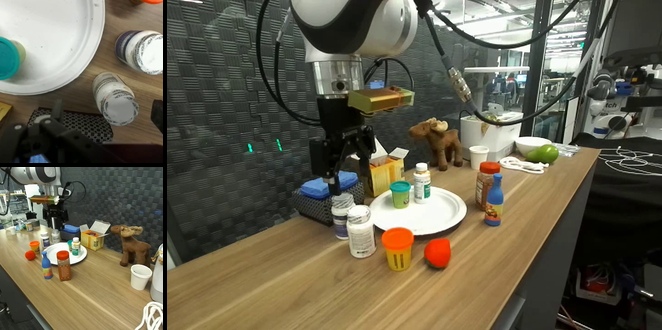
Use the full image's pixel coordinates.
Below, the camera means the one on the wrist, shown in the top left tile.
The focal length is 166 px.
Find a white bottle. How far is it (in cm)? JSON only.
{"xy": [115, 99], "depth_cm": 17.5}
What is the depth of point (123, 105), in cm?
17.6
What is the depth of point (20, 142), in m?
0.095
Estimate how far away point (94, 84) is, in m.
0.242
